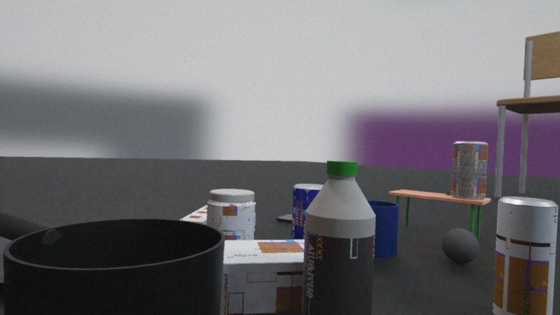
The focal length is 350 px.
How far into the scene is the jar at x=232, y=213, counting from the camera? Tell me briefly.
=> Depth: 59.0 centimeters.
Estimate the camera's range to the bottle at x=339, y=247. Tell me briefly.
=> It's roughly 31.7 centimeters from the lens.
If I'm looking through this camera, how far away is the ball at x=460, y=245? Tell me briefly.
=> Around 57.1 centimeters.
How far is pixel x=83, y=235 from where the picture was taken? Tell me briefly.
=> I'd estimate 35.9 centimeters.
